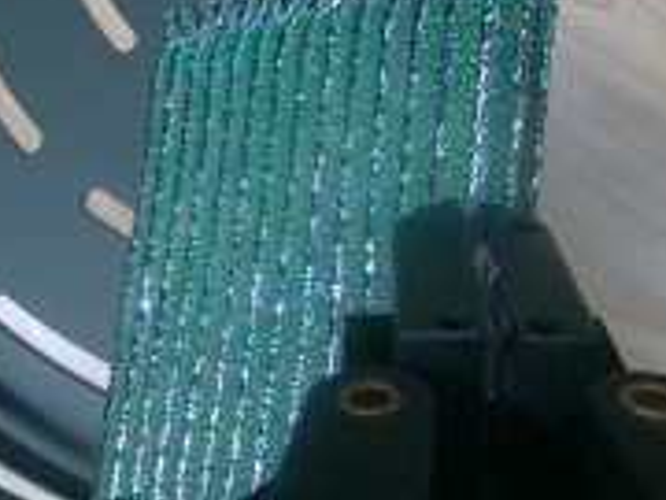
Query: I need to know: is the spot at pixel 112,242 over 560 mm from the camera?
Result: No
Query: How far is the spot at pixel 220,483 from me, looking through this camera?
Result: It's 145 mm away.
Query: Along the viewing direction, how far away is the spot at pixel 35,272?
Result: Roughly 233 mm.
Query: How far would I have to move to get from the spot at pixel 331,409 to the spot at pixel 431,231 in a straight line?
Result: I get 41 mm.
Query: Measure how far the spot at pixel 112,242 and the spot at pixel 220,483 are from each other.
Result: Somewhere around 106 mm.
